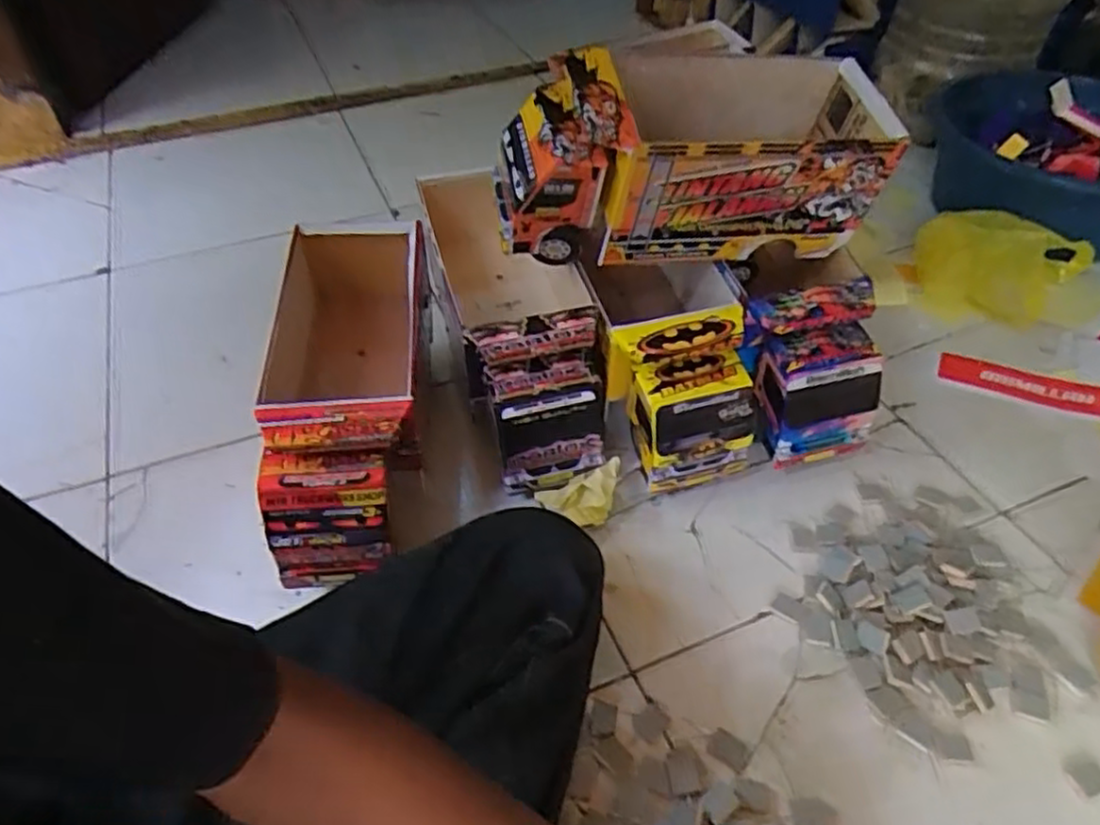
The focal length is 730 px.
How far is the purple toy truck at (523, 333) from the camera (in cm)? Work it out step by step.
Edges: (486, 172), (566, 483)
True span ≈ 33.9 cm
Apparent span = sqrt((566 - 486)^2 + (483 - 172)^2) = 321 px
Depth = focal length * true span / apparent span = 730 * 33.9 / 321 = 77.1 cm
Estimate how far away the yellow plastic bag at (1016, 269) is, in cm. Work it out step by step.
Edges: (911, 255), (1099, 283)
True span ≈ 23.8 cm
Apparent span = sqrt((1099 - 911)^2 + (283 - 255)^2) = 190 px
Depth = focal length * true span / apparent span = 730 * 23.8 / 190 = 91.4 cm
